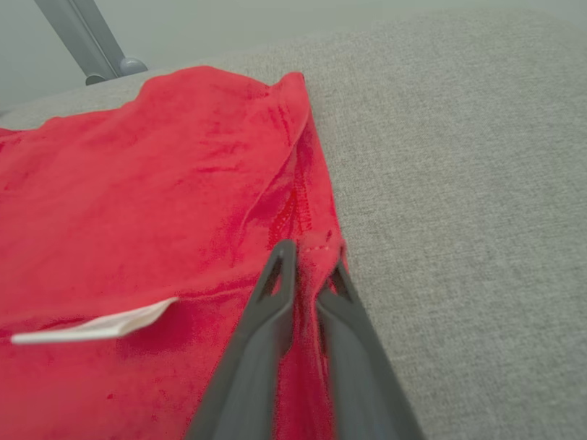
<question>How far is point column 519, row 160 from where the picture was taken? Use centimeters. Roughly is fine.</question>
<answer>Looks like 17 centimeters.</answer>
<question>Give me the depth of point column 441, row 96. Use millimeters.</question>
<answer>Maybe 206 millimeters.</answer>
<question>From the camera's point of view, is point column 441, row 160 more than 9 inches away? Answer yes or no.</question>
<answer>no</answer>
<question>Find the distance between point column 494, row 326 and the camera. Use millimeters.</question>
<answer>Maybe 126 millimeters.</answer>
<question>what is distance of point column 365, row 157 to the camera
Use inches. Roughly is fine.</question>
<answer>Around 7 inches.</answer>
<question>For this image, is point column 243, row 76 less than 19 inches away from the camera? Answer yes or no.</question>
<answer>yes</answer>
